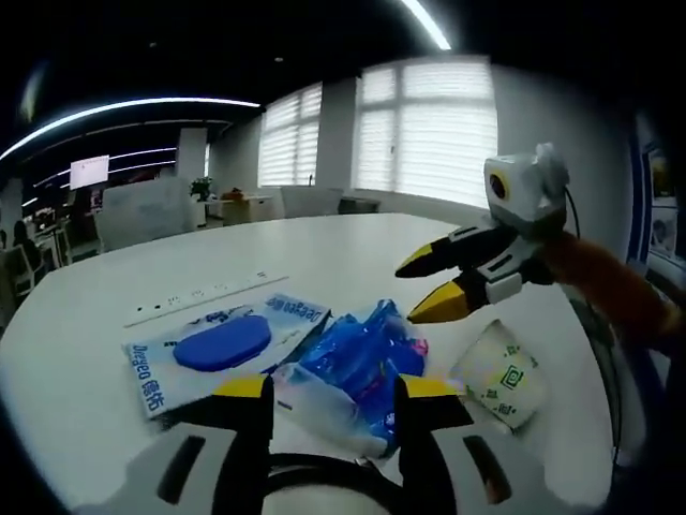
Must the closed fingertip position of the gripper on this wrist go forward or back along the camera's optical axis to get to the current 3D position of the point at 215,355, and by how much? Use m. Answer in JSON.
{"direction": "forward", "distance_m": 0.043}

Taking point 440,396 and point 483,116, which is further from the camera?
point 483,116

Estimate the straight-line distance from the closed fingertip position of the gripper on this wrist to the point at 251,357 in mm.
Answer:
95

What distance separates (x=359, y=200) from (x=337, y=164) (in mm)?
857

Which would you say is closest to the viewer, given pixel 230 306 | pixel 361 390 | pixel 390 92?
pixel 361 390

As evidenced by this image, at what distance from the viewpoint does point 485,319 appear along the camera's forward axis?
29.3cm

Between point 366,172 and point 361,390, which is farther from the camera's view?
point 366,172

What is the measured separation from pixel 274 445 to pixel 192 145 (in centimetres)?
596.2

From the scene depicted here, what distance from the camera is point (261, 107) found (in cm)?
356.0

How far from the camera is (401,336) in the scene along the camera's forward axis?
205mm

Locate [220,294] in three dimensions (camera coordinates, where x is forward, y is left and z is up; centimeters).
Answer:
(31.5, 18.4, -3.3)

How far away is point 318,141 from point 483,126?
2186 millimetres

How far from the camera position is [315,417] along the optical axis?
0.127 m

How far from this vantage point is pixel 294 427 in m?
0.137

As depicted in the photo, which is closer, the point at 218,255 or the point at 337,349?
the point at 337,349

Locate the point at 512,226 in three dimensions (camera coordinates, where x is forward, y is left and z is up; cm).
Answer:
(15.6, -15.5, 4.1)

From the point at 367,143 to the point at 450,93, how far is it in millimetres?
1188

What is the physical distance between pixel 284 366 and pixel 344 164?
285.7 centimetres

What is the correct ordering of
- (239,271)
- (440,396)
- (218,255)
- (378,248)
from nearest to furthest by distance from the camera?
(440,396), (239,271), (218,255), (378,248)

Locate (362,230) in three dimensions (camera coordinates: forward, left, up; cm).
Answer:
(89.5, -9.4, 17.2)

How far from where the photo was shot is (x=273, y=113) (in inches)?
135.29

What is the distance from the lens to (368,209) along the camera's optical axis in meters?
2.178

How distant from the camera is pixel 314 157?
302.3 cm

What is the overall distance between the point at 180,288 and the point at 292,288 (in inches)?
7.84

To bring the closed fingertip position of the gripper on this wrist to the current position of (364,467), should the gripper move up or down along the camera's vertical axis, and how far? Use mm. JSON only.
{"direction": "down", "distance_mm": 69}

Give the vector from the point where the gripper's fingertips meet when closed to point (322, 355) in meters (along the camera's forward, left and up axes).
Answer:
(0.008, 0.008, 0.000)

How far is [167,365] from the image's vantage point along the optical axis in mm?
144
